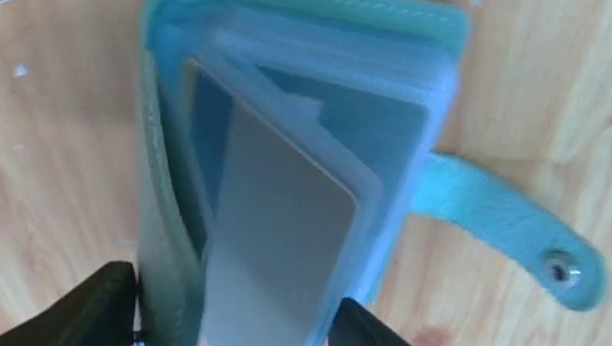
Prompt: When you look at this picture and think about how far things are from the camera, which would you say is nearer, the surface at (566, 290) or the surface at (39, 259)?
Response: the surface at (566, 290)

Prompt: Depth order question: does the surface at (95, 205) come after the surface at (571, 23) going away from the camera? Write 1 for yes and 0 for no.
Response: 1

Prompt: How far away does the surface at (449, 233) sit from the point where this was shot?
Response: ~19.7 cm

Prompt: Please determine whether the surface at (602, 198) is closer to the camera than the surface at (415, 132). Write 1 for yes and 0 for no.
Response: 0

